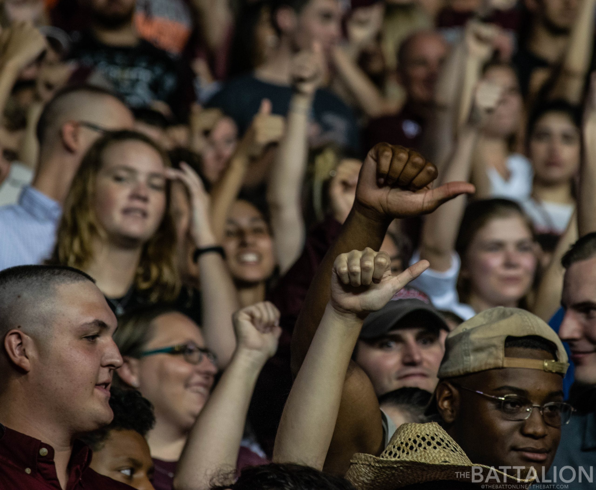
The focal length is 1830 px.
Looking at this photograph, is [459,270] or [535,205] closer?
[459,270]

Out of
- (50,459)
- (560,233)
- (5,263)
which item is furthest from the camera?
(560,233)

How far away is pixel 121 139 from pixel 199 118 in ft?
9.56

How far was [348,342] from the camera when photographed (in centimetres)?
472

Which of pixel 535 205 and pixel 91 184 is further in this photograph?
pixel 535 205

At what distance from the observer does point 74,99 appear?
9.27 meters

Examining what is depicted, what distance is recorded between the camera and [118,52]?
37.9 ft

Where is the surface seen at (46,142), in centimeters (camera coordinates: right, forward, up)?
(-127, 922, 52)

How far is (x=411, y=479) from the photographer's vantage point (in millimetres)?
4512

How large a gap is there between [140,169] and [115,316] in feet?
9.86

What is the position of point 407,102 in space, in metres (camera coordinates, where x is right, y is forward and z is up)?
(0.79, 13.20, 1.03)

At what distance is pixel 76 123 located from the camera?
30.1 ft

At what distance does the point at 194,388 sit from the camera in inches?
289

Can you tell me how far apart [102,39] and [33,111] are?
1.31m

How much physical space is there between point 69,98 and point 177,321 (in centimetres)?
216

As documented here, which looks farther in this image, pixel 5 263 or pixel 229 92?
pixel 229 92

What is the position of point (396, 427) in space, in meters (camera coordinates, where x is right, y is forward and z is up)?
(0.31, 5.73, -0.57)

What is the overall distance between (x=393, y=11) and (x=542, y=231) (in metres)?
4.84

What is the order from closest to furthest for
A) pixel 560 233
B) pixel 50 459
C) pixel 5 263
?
pixel 50 459, pixel 5 263, pixel 560 233

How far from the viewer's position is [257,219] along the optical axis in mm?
9781

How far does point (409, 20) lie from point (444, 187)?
1060 centimetres

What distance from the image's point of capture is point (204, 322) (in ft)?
27.0

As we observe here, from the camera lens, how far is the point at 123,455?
583 cm
